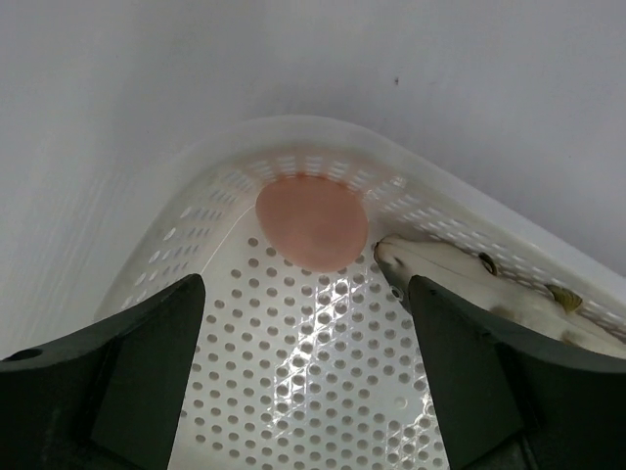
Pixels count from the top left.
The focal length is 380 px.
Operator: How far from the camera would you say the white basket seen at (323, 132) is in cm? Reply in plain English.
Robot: Estimated at 19.2 cm.
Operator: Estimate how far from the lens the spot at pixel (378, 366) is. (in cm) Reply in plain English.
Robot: Close to 24.1 cm.
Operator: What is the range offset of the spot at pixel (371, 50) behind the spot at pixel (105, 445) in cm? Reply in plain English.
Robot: By about 13.6 cm.
